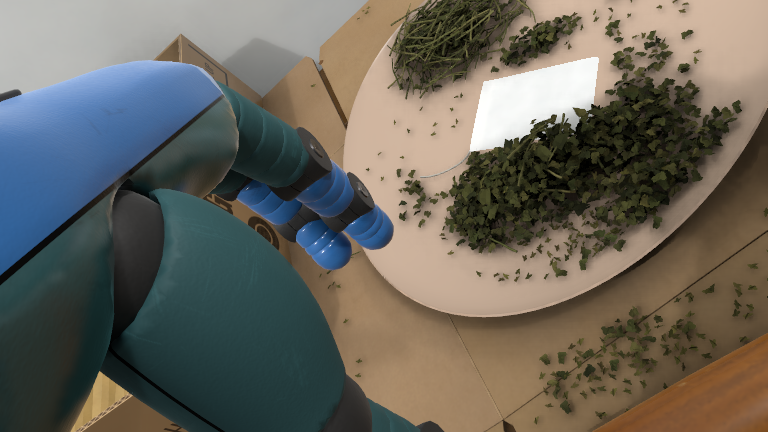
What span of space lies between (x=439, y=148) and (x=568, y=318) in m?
0.15

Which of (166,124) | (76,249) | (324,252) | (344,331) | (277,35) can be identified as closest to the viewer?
(76,249)

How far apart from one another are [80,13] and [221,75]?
136 millimetres

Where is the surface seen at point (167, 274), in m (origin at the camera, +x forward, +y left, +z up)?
(0.080, 0.029, -0.008)

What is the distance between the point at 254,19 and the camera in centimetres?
60.0

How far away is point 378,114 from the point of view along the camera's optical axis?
0.45m

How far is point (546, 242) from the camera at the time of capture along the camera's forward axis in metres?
0.33

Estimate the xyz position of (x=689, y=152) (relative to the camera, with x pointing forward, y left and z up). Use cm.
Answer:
(29.5, -14.8, 3.1)

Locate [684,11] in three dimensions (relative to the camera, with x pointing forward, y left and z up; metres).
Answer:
(0.341, -0.169, 0.115)

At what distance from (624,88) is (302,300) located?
288 millimetres

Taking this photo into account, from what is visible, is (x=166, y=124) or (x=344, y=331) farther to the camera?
(x=344, y=331)

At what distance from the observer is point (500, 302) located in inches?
12.38

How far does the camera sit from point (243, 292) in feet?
0.28

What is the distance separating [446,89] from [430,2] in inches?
2.57

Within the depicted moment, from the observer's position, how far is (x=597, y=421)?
27.9 cm

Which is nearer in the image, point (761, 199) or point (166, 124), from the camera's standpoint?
point (166, 124)

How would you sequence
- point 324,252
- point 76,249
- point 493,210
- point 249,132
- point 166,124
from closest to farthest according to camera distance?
1. point 76,249
2. point 166,124
3. point 249,132
4. point 324,252
5. point 493,210

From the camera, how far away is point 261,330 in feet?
0.29

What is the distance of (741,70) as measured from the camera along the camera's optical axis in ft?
0.98

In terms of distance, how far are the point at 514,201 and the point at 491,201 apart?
20 mm

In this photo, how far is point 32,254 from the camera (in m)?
0.06
